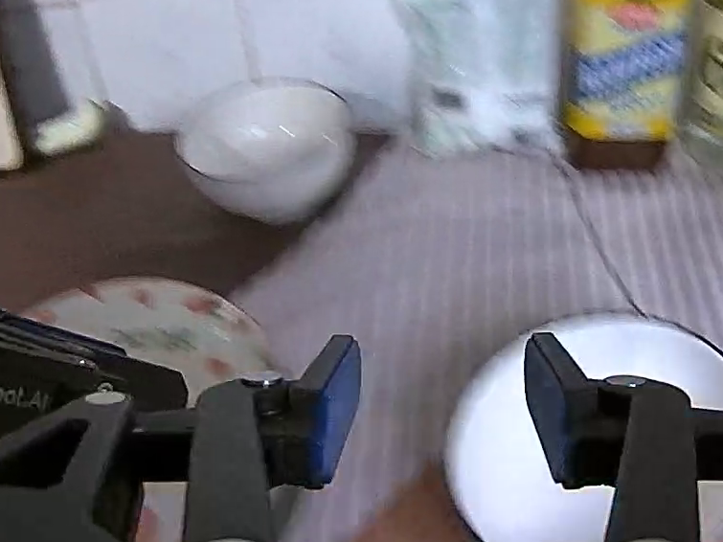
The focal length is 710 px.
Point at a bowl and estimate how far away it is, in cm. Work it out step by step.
Location: (260, 148)
Edge pixels: (184, 161), (355, 143)
Apparent size = √((355 − 184)² + (161 − 143)²) = 172 px
Physical size ≈ 12.0 cm
Distance from the camera = focal length × physical size ÷ apparent size = 710 × 12.0 ÷ 172 = 49.5 cm
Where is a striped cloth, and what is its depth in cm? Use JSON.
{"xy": [437, 261], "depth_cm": 44.8}
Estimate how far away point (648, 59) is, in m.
0.46
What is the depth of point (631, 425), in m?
0.08
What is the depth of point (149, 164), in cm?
55.8
